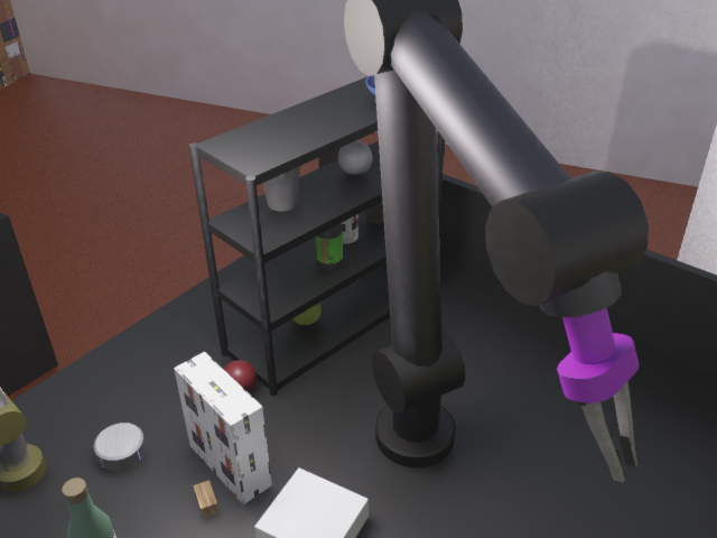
Could you estimate how far pixel (634, 237) is from the camera? Answer in centimeters. Roughly is fine. Don't use digits.
Answer:
Seventy-four centimetres.
How far does the camera sit from the ball located at (355, 158)? Answer in centimeters. Roughly is fine. Don't use digits.
Answer:
One hundred forty-seven centimetres.
The block located at (206, 499): less than 220 centimetres from camera?
Answer:
Yes.
The bottle located at (329, 248) further away than the box located at (224, 426)?
Answer:
Yes.
Which one is farther, camera-wise: pixel (427, 460) or pixel (631, 455)?
Answer:
Pixel (427, 460).
In this picture, how far from the camera is pixel (584, 363)? Answer in centimeters. Roughly is fine. Don't use digits.
Answer:
Eighty-one centimetres.
From the camera, how far is pixel (211, 432)? Answer in centimeters. Roughly is fine. Don't use digits.
Answer:
One hundred twenty-five centimetres.
Camera-to-pixel (212, 495) range? Answer in centimeters. Roughly is fine. Don't use digits.
Answer:
One hundred twenty-six centimetres.
